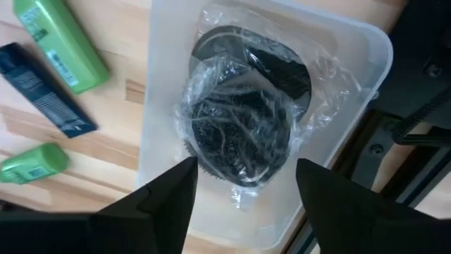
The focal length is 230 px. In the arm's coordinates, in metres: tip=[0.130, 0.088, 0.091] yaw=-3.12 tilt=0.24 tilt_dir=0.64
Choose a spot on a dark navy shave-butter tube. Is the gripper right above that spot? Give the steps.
Dark navy shave-butter tube: at (22, 70)
Going straight down, the gripper lands at: (257, 123)
Error right in the picture ≈ -0.215 m
Error up in the picture ≈ 0.016 m
Picture right, in the arm's axes = (cos(yaw), sin(yaw)) = (cos(-3.12), sin(-3.12)) = (-1.000, -0.022)
Picture up, in the arm's axes = (-sin(yaw), cos(yaw)) = (0.022, -1.000)
Move = error right * picture right + error up * picture up = -0.215 * (-1.000, -0.022) + 0.016 * (0.022, -1.000) = (0.215, -0.011) m
New position = tip + move = (0.130, 0.088) + (0.215, -0.011) = (0.345, 0.077) m
Distance to move = sqrt(0.215^2 + (-0.011)^2) = 0.215 m
Lined up (within 0.02 m)? 0.215 >= 0.02, so no
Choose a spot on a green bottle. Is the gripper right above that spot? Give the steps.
Green bottle: at (44, 15)
Going straight down, the gripper lands at: (257, 123)
Error right in the picture ≈ -0.171 m
Error up in the picture ≈ 0.061 m
Picture right, in the arm's axes = (cos(yaw), sin(yaw)) = (cos(-3.12), sin(-3.12)) = (-1.000, -0.022)
Picture up, in the arm's axes = (-sin(yaw), cos(yaw)) = (0.022, -1.000)
Move = error right * picture right + error up * picture up = -0.171 * (-1.000, -0.022) + 0.061 * (0.022, -1.000) = (0.172, -0.057) m
New position = tip + move = (0.130, 0.088) + (0.172, -0.057) = (0.302, 0.031) m
Distance to move = sqrt(0.172^2 + (-0.057)^2) = 0.181 m
Lined up (within 0.02 m)? 0.181 >= 0.02, so no
